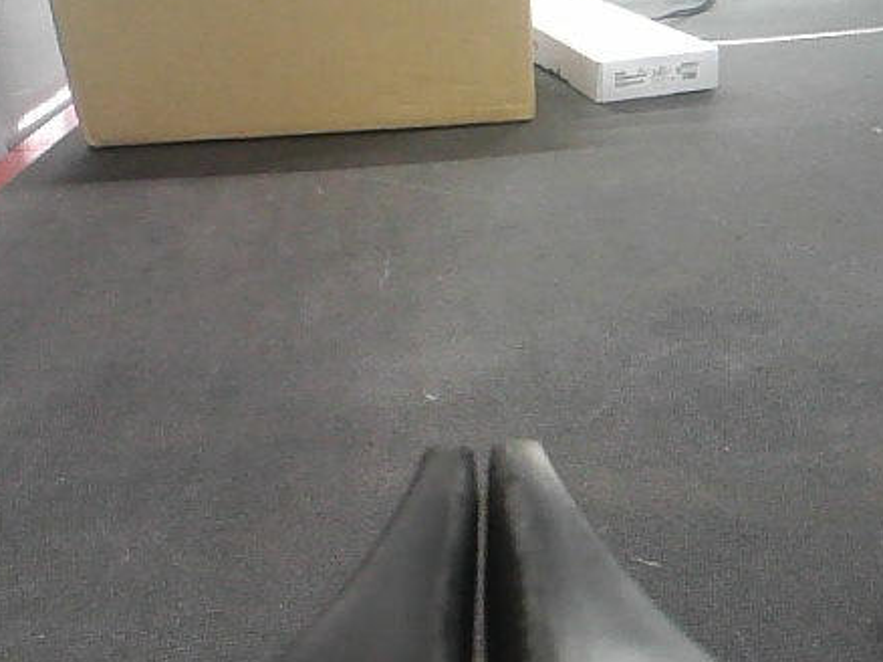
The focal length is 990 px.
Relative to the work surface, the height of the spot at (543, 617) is 0.190 m.
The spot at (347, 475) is 0.000 m above the work surface.
